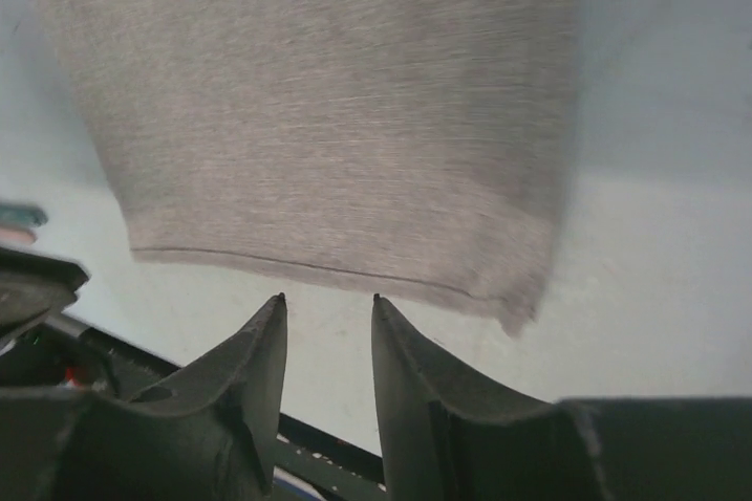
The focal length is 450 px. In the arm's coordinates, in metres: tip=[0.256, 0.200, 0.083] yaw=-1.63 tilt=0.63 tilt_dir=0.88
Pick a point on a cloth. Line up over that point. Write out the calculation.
Cloth: pixel (327, 135)
Going straight down, the gripper lands at: (406, 223)
Offset right in the picture ~ -0.040 m
Offset up in the picture ~ 0.033 m
Picture right, in the arm's axes = (cos(yaw), sin(yaw)) = (cos(-1.63), sin(-1.63)) = (-0.059, -0.998)
Picture up, in the arm's axes = (-sin(yaw), cos(yaw)) = (0.998, -0.059)
Move = offset right * picture right + offset up * picture up = -0.040 * (-0.059, -0.998) + 0.033 * (0.998, -0.059) = (0.035, 0.038) m
Goal = tip + move = (0.256, 0.200) + (0.035, 0.038) = (0.291, 0.238) m
Distance to move = sqrt(0.035**2 + 0.038**2) = 0.052 m
Lined up before moving (within 0.02 m)? 0.052 >= 0.02, so no
